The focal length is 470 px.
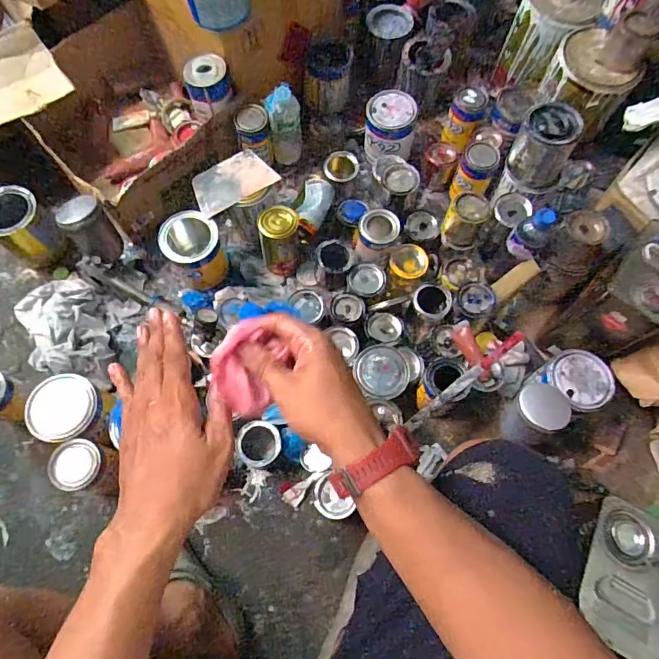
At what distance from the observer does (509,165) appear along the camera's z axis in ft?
2.911

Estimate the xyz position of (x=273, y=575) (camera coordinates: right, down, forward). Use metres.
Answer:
(-0.094, 0.410, 0.776)

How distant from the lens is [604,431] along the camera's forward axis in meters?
0.819

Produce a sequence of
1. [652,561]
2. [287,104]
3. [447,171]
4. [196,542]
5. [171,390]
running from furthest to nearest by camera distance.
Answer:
[447,171] → [287,104] → [196,542] → [652,561] → [171,390]

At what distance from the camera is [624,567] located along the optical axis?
54.7cm

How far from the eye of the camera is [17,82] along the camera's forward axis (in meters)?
0.899

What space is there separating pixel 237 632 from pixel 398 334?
0.547 meters

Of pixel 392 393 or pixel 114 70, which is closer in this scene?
pixel 392 393

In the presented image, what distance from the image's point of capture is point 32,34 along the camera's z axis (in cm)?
92.6

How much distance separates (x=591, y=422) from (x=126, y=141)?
1.149m

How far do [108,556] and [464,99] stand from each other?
0.991 metres

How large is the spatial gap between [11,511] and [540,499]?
843mm

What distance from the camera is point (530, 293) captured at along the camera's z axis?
0.915 m

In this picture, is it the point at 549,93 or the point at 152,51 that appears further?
the point at 152,51

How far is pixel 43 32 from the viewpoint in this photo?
92.5cm

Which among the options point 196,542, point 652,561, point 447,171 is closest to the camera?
point 652,561

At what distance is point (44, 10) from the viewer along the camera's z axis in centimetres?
91.1

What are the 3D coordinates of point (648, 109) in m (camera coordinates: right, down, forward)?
(0.509, -0.350, 0.743)

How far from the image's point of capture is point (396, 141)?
0.977 metres

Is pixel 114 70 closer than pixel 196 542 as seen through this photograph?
No

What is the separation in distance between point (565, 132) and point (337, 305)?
0.482 meters

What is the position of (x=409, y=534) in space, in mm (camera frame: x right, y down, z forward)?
(59, 150, 341)

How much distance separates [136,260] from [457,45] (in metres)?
0.898
